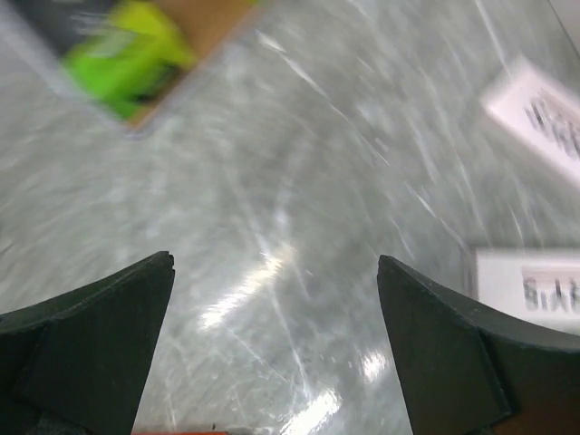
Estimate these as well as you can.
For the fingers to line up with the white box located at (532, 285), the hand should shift 20 cm to the right.
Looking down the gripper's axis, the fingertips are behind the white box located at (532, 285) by 6 cm.
